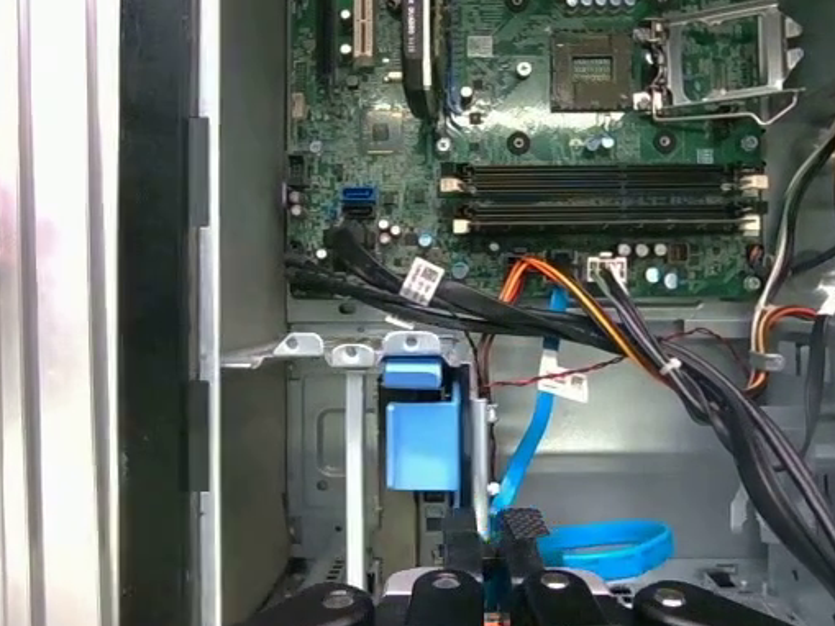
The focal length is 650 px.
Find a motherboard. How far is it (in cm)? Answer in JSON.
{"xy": [504, 94], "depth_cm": 33.6}
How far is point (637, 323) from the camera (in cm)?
28.1
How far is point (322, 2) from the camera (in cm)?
33.5
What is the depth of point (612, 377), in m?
0.350
